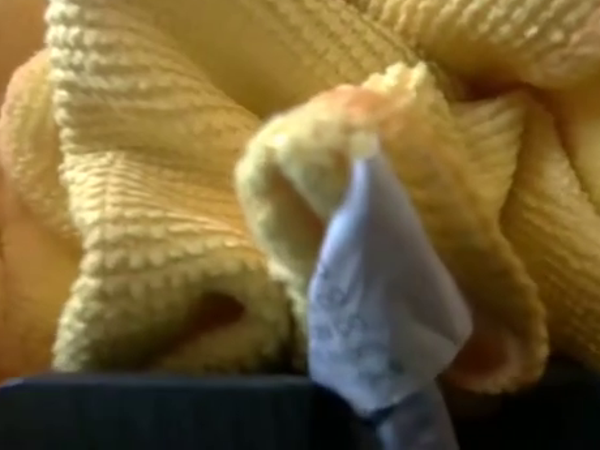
Q: Estimate how far the pale label @ (x=380, y=294) sits to the left or right of the gripper tips.
A: 0.7 cm left
Q: Work out how far the pale label @ (x=380, y=294) is from the camera's viewpoint.
A: Approximately 5.6 cm
